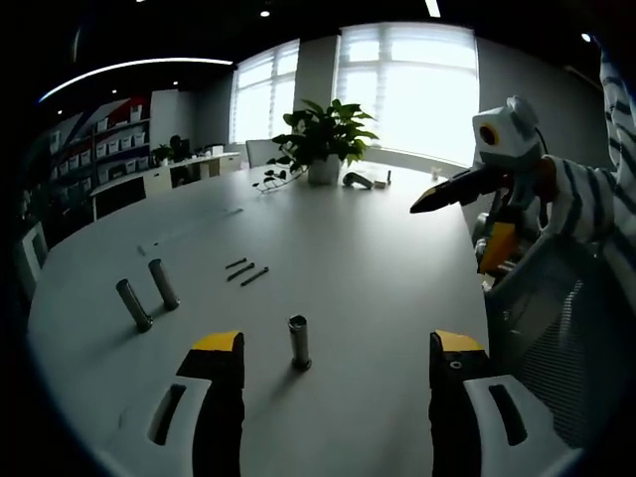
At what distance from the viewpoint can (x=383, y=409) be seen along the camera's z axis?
0.434ft

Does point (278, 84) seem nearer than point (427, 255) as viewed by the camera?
No

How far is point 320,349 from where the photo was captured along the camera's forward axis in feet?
0.627

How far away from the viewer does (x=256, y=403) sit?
0.425ft

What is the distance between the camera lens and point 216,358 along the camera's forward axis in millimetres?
74

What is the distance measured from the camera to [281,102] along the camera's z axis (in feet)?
8.826

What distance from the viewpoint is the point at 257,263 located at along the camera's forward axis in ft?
1.033

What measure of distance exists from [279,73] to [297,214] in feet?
11.099

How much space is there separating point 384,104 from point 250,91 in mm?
2506

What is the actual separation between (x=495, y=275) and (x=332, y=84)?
8.705 ft

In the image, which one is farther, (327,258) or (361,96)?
(361,96)

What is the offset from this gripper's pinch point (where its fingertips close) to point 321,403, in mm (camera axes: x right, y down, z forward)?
(-13, 78, 22)

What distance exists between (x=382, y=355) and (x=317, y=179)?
0.751 meters

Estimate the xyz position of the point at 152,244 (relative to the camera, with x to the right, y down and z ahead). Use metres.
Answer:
(-0.389, 0.006, 0.328)

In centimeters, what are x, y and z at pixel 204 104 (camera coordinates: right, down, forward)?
(-307.5, -329.4, 351.0)

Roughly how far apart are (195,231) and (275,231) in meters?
0.193

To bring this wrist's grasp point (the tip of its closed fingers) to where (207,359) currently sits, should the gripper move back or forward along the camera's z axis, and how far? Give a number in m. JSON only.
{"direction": "back", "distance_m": 0.044}

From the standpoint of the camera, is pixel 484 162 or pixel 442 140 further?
pixel 442 140

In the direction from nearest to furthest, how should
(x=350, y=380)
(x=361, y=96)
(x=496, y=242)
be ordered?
1. (x=496, y=242)
2. (x=350, y=380)
3. (x=361, y=96)

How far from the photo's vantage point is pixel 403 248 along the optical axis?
0.390 m

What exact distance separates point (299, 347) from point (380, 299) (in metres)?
0.142

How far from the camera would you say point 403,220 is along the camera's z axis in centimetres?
52.8

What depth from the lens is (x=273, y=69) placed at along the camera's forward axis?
2.472 metres

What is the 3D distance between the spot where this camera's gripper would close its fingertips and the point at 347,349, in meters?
0.093

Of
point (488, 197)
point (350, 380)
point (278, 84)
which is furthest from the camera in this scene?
point (278, 84)

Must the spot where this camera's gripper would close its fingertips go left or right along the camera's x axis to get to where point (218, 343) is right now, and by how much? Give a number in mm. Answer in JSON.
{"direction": "left", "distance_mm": 61}

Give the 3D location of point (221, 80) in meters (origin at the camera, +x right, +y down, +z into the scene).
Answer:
(-2.423, -3.509, 3.053)
